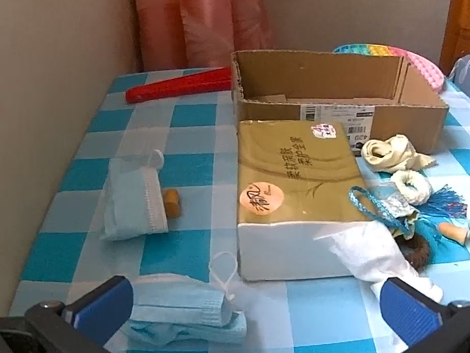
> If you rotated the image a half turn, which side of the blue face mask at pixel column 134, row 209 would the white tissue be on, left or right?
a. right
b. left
b
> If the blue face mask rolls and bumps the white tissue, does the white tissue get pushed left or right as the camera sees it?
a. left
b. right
b
